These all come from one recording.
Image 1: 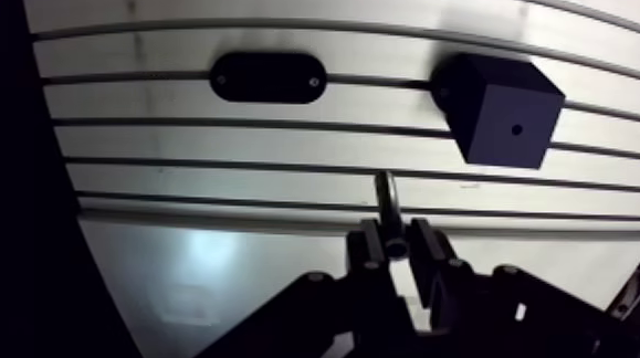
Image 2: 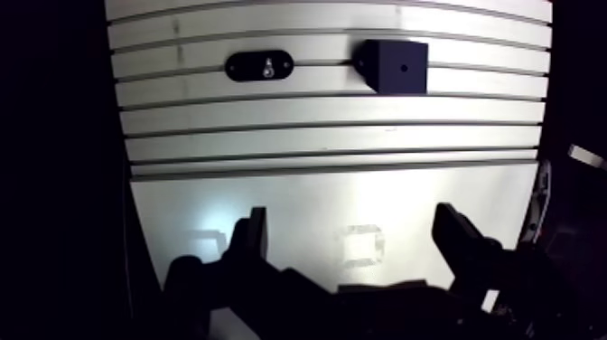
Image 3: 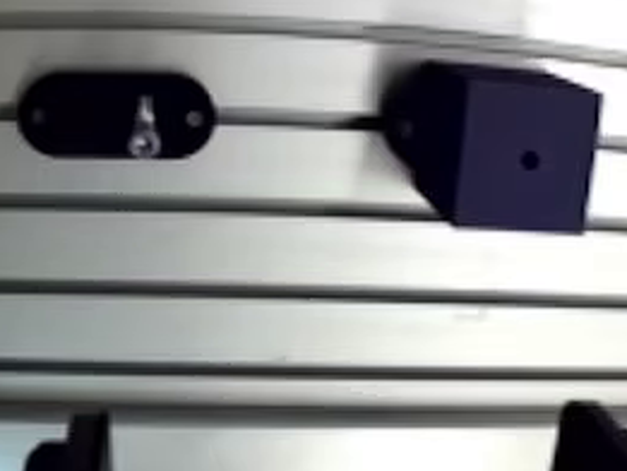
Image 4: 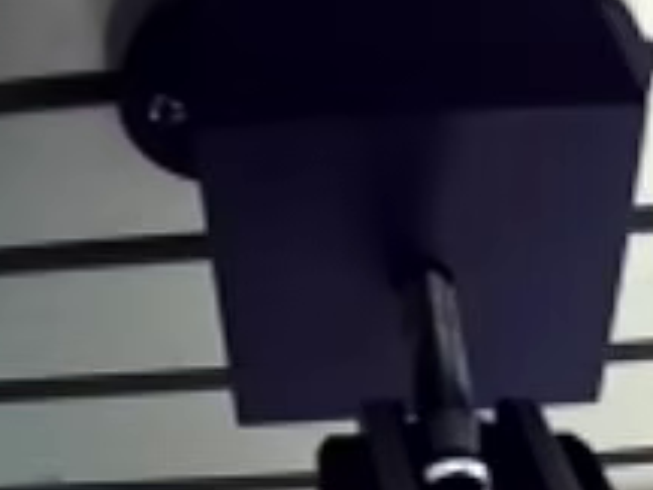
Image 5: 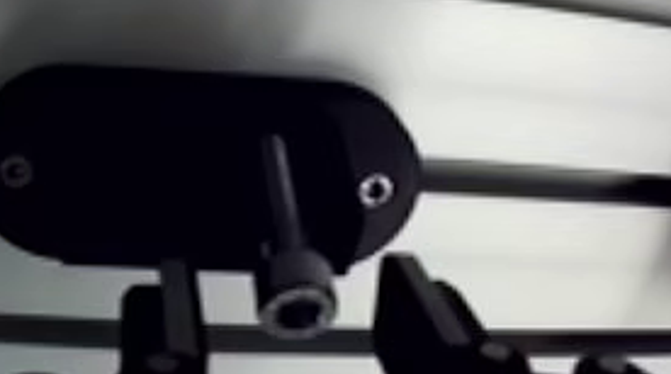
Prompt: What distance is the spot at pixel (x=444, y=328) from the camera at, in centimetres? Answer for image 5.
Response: From where the picture was taken, the spot at pixel (x=444, y=328) is about 15.3 cm away.

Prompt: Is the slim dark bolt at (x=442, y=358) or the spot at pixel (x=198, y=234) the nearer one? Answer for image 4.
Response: Of the slim dark bolt at (x=442, y=358) and the spot at pixel (x=198, y=234), the camera is closer to the slim dark bolt at (x=442, y=358).

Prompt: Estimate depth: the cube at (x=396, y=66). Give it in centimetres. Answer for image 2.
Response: Judging by eye, the cube at (x=396, y=66) is 45.1 cm from the camera.

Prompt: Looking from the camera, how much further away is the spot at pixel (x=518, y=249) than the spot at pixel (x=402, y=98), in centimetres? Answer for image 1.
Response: The camera's distance to the spot at pixel (x=518, y=249) is greater than its distance to the spot at pixel (x=402, y=98) by 10.2 cm.

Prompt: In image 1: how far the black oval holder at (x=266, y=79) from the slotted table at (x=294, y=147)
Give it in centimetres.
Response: Measured point to point, the black oval holder at (x=266, y=79) and the slotted table at (x=294, y=147) are 8.7 cm apart.

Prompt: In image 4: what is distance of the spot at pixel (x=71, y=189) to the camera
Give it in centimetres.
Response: The distance between the lens and the spot at pixel (x=71, y=189) is 27.9 cm.

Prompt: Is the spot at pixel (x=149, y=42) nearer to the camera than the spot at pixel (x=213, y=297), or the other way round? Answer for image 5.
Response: Out of the spot at pixel (x=213, y=297) and the spot at pixel (x=149, y=42), closest to the camera is the spot at pixel (x=149, y=42).

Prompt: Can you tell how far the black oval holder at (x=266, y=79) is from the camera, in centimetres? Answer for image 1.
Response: The black oval holder at (x=266, y=79) has a depth from the camera of 35.3 cm.

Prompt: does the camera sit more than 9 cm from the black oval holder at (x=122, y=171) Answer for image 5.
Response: yes

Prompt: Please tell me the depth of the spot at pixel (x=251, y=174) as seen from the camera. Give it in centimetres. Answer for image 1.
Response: Relative to the camera, the spot at pixel (x=251, y=174) sits at a depth of 43.9 cm.

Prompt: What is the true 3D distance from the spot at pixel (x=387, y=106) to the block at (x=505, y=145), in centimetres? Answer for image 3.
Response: The block at (x=505, y=145) lies at a distance from the spot at pixel (x=387, y=106) of about 8.3 cm.

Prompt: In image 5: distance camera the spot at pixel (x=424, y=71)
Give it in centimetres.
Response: The z-distance from the camera to the spot at pixel (x=424, y=71) is 22.0 cm.

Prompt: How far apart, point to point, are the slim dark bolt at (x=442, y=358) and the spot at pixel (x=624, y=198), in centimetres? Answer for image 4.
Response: Going straight from the slim dark bolt at (x=442, y=358) to the spot at pixel (x=624, y=198) covers 4.4 cm.

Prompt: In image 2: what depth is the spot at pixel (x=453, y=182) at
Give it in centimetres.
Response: The spot at pixel (x=453, y=182) appears at a camera distance of 59.4 cm.

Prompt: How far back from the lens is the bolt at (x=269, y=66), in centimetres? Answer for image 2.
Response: From the lens, the bolt at (x=269, y=66) is about 47.4 cm away.

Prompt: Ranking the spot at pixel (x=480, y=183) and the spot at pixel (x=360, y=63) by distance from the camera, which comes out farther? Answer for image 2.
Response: In terms of distance to the camera, between the spot at pixel (x=480, y=183) and the spot at pixel (x=360, y=63) the larger belongs to the spot at pixel (x=480, y=183).

